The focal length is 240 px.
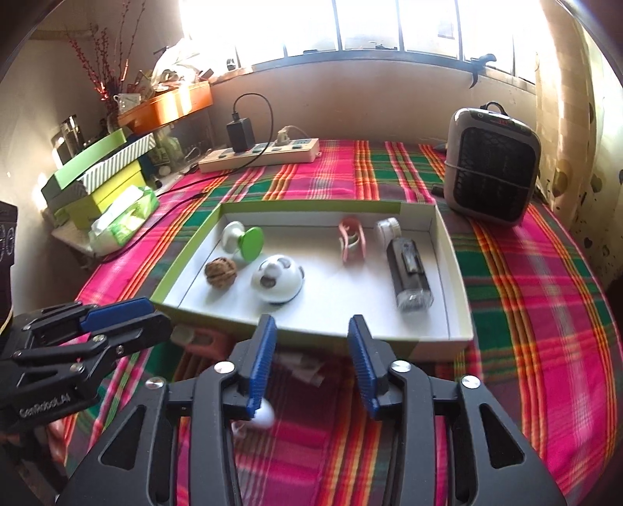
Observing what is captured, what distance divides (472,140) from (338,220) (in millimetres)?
176

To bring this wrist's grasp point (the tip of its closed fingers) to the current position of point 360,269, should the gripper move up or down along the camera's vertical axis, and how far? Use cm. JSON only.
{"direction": "up", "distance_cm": 2.9}

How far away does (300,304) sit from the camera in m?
0.192

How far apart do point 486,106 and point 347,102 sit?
13.82 inches

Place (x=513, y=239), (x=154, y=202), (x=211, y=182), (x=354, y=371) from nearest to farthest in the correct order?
(x=354, y=371), (x=513, y=239), (x=154, y=202), (x=211, y=182)

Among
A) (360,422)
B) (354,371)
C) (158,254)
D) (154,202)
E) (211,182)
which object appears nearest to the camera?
(360,422)

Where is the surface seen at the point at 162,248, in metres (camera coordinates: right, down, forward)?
(-0.199, -0.017, 0.280)

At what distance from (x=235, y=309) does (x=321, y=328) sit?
0.075 metres

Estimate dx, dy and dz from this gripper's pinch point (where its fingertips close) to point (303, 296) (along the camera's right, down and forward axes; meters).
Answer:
(-0.007, -0.007, 0.068)

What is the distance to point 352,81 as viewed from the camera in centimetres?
42.3

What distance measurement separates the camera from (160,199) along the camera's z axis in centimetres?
40.1

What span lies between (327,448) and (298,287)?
126mm

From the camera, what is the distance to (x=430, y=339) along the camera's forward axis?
11.9 cm

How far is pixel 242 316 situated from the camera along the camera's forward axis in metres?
0.190

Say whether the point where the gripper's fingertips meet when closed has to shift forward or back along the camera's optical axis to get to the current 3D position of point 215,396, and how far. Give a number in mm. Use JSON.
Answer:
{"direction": "back", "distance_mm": 67}

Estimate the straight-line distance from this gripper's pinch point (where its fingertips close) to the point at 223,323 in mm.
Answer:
63

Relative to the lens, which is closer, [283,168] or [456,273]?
[456,273]

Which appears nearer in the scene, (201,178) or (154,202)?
(154,202)

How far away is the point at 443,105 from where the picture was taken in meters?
0.384

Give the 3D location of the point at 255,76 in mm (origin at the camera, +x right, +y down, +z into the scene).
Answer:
(-138, -472, 466)

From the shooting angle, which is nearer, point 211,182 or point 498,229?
point 498,229

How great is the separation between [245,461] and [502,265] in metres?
0.281

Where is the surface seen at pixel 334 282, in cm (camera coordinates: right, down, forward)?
(2.1, 1.8, 20.4)

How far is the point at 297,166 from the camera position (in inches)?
15.47

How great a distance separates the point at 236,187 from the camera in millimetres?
372

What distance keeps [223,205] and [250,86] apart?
1.481ft

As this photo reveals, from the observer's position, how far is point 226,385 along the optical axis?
71mm
